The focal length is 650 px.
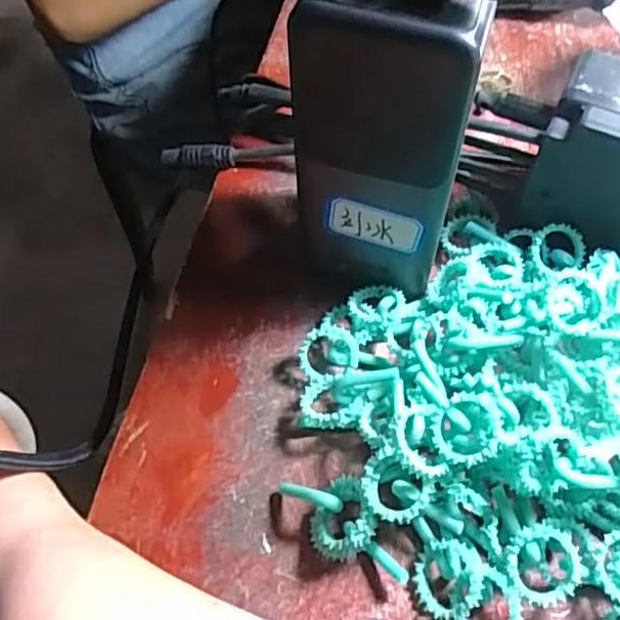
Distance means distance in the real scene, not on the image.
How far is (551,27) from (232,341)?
0.28m

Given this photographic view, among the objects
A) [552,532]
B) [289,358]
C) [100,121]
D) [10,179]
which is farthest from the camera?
[10,179]

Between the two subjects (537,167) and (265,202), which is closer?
(537,167)

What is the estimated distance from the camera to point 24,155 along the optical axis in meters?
1.43

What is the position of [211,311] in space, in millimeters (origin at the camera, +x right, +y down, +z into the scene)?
(-40, 0, 274)

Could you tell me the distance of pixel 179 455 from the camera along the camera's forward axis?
242 mm

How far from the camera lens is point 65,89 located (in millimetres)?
1483

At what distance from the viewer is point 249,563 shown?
0.22 metres

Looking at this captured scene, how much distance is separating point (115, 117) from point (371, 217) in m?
0.49

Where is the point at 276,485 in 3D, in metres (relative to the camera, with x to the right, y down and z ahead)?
(-0.011, 0.062, 0.235)

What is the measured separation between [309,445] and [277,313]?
0.06 m

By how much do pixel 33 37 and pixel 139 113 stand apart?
3.888ft

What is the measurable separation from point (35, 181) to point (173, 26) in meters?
0.93

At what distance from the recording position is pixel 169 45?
1.962 feet

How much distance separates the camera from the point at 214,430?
0.807 feet

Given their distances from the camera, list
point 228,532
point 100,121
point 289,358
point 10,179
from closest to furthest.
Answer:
point 228,532
point 289,358
point 100,121
point 10,179

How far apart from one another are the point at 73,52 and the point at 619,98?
1.665ft

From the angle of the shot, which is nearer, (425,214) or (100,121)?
(425,214)

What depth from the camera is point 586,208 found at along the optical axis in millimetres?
249

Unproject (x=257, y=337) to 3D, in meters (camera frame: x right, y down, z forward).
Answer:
(-0.021, 0.010, 0.266)

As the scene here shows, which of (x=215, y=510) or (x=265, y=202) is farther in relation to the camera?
(x=265, y=202)

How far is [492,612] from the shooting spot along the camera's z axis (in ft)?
0.69

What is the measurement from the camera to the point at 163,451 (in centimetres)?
24.2
